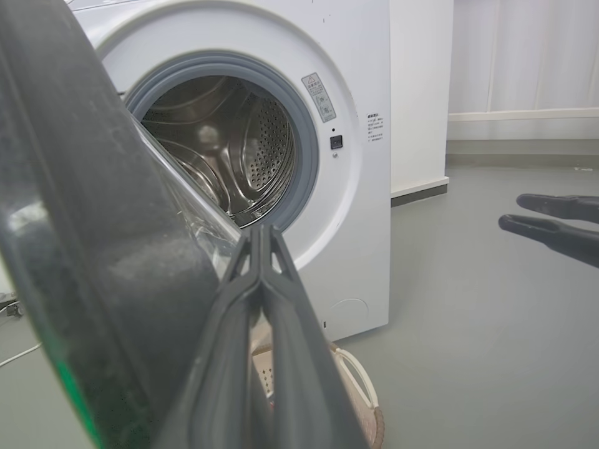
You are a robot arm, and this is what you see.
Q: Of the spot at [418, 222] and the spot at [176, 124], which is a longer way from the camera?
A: spot at [418, 222]
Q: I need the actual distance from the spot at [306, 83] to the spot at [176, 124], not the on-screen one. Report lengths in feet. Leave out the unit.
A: 1.4
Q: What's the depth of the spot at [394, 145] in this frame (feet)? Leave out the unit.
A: 4.1
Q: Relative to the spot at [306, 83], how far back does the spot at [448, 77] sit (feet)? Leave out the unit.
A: 2.3
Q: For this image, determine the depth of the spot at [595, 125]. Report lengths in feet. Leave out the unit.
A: 5.1
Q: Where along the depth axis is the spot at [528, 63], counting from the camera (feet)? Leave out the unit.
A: 5.1
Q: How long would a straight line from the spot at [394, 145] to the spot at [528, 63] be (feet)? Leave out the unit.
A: 3.2
